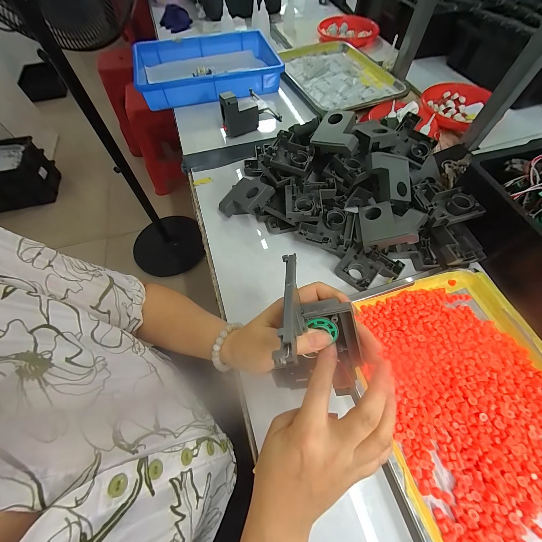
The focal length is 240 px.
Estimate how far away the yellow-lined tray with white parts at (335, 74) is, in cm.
66.8
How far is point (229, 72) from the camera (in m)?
0.62
